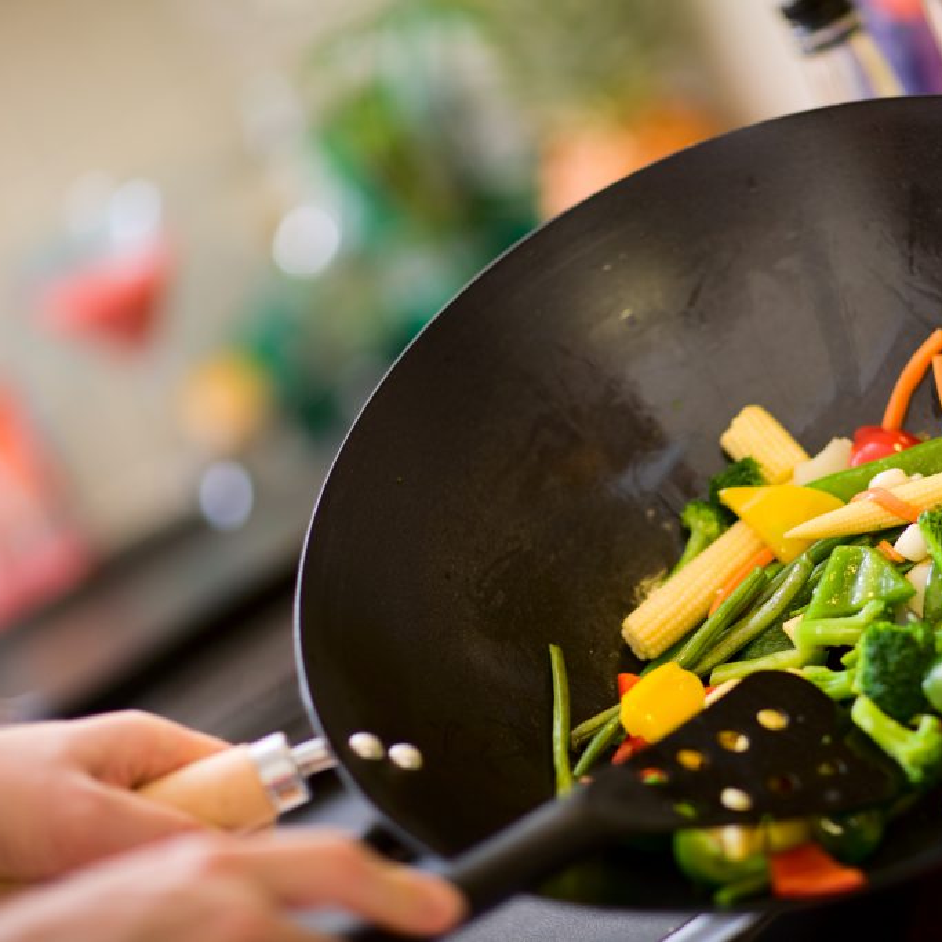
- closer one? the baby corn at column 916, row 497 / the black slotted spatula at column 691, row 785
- The black slotted spatula
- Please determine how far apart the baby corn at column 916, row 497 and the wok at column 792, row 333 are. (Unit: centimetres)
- 10.4 cm
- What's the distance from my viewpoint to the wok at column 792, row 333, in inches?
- 31.3 in
